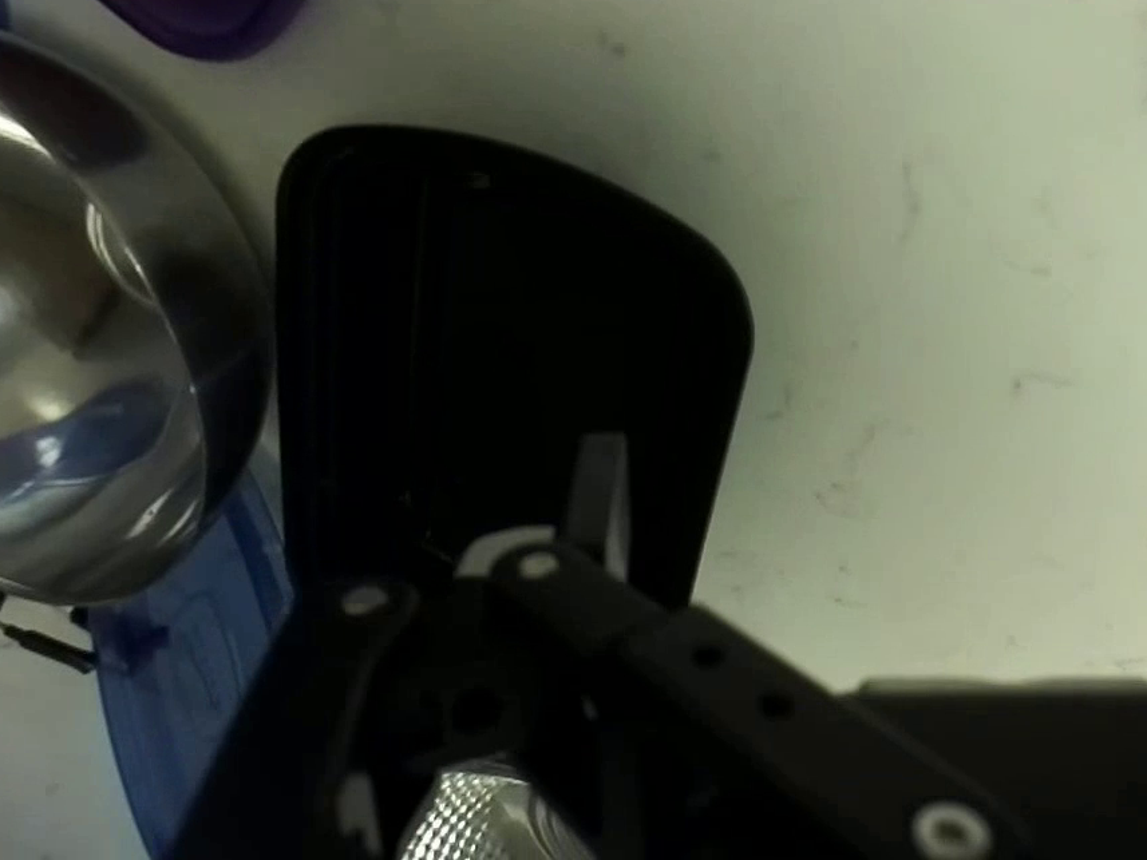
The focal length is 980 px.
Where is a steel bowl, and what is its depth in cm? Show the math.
Location: (42, 327)
Endpoints: (61, 62), (61, 605)
Size in the image = 605 − 62 = 543 px
Real size ≈ 18.5 cm
Depth = focal length × real size / size in the image = 980 × 18.5 / 543 = 33.4 cm
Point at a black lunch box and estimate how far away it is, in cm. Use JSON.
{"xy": [510, 327], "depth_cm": 34.7}
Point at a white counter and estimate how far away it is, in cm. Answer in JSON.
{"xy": [989, 233], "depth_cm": 28.8}
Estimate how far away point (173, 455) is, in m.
0.348
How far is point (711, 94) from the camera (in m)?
0.296
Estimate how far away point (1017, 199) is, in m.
0.282
